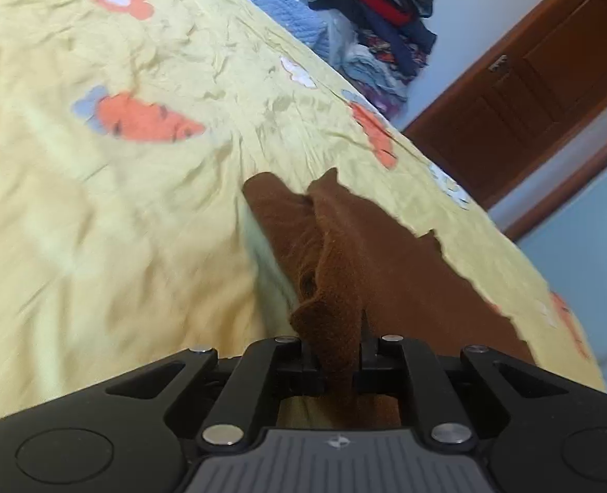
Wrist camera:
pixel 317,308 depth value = 0.14 m
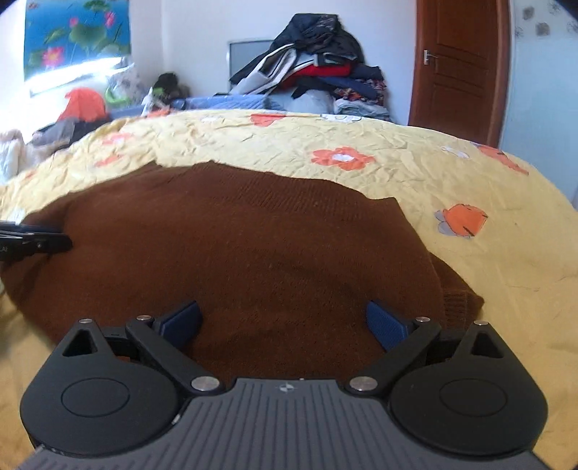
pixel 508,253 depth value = 0.19 m
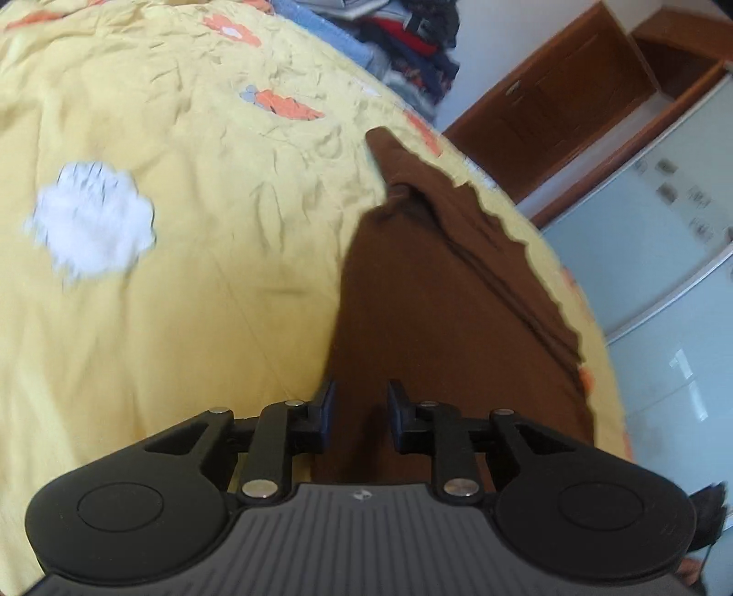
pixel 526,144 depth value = 2.09 m
